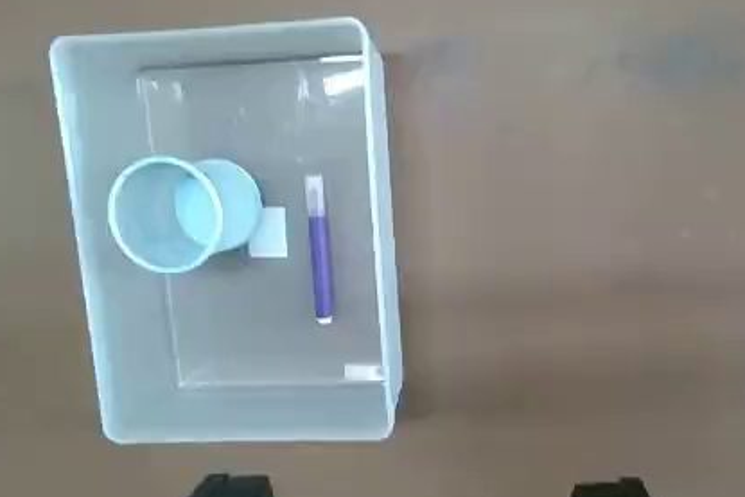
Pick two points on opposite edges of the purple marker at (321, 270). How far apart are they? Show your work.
Physical size ≈ 13.2 cm
Opposite edges: (314, 177), (326, 323)
Size in pixels = √((326 - 314)² + (323 - 177)²) = 146 px
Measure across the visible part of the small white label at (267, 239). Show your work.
Physical size ≈ 4.4 cm
Opposite edges: (267, 209), (267, 257)
Size in pixels = 257 - 209 = 48 px
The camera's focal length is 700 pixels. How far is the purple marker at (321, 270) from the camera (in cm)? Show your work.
Depth = focal length × physical size / size in pixels = 700 × 13.2 / 146 = 63.3 cm
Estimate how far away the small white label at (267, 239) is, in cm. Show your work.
Depth = focal length × physical size / size in pixels = 700 × 4.4 / 48 = 64.2 cm
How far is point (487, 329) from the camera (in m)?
0.63
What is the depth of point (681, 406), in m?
0.63
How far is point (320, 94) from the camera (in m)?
0.60
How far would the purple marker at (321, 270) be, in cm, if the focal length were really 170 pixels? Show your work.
Depth = focal length × physical size / size in pixels = 170 × 13.2 / 146 = 15.4 cm
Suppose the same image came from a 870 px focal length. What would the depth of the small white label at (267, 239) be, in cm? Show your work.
Depth = focal length × physical size / size in pixels = 870 × 4.4 / 48 = 79.8 cm
